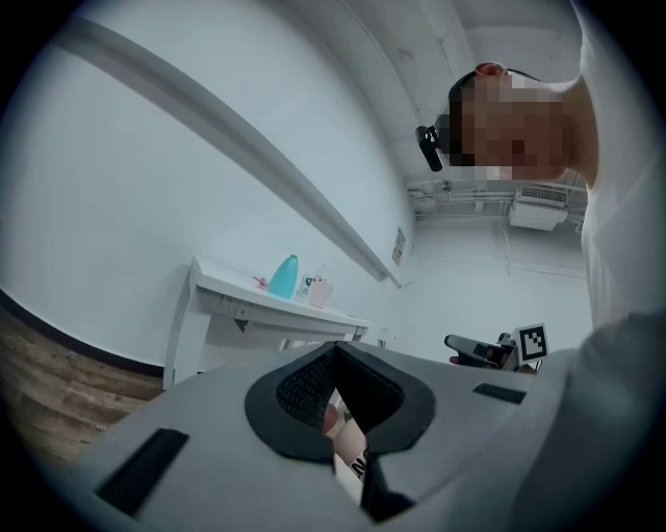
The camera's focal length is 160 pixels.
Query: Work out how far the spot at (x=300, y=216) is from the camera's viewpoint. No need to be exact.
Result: 4 ft
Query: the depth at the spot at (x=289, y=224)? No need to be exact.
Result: 4 ft
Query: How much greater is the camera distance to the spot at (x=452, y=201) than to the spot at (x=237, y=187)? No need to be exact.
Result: 5 ft
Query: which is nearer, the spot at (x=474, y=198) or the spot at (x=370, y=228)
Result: the spot at (x=370, y=228)
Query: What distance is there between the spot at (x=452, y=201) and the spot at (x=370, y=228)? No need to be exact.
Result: 7 ft
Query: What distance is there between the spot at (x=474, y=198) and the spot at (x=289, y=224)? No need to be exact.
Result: 10 ft
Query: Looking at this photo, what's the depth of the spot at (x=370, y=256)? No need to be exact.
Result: 6 ft
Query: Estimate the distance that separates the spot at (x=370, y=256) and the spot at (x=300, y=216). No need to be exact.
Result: 3 ft
